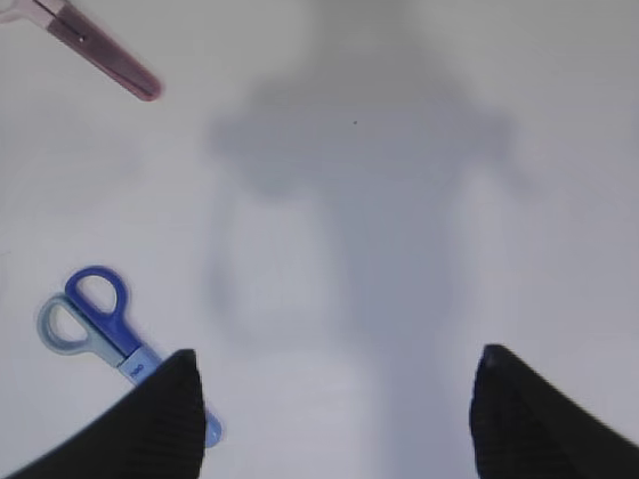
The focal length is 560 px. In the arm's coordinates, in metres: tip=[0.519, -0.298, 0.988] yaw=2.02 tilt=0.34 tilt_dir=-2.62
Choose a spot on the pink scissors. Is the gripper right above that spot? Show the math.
Pink scissors: at (82, 40)
Going straight down, the gripper lands at: (338, 261)
Gap right in the image ≈ -0.143 m
Gap up in the image ≈ 0.123 m
Image right, in the arm's axes = (cos(yaw), sin(yaw)) = (cos(2.02), sin(2.02)) = (-0.434, 0.901)
Image up, in the arm's axes = (-sin(yaw), cos(yaw)) = (-0.901, -0.434)
Move = gap right * image right + gap up * image up = -0.143 * (-0.434, 0.901) + 0.123 * (-0.901, -0.434) = (-0.049, -0.182) m
Goal = tip + move = (0.519, -0.298) + (-0.049, -0.182) = (0.470, -0.480) m
Distance to move = sqrt((-0.049)^2 + (-0.182)^2) = 0.188 m
Lined up (within 0.02 m)? 0.188 >= 0.02, so no
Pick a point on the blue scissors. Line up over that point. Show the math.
Blue scissors: at (105, 329)
Going straight down, the gripper lands at: (338, 261)
Gap right in the image ≈ -0.129 m
Gap up in the image ≈ -0.037 m
Image right, in the arm's axes = (cos(yaw), sin(yaw)) = (cos(2.02), sin(2.02)) = (-0.434, 0.901)
Image up, in the arm's axes = (-sin(yaw), cos(yaw)) = (-0.901, -0.434)
Move = gap right * image right + gap up * image up = -0.129 * (-0.434, 0.901) + (-0.037) * (-0.901, -0.434) = (0.089, -0.100) m
Goal = tip + move = (0.519, -0.298) + (0.089, -0.100) = (0.608, -0.398) m
Distance to move = sqrt(0.089^2 + (-0.100)^2) = 0.134 m
Lined up before moving (within 0.02 m)? 0.134 >= 0.02, so no
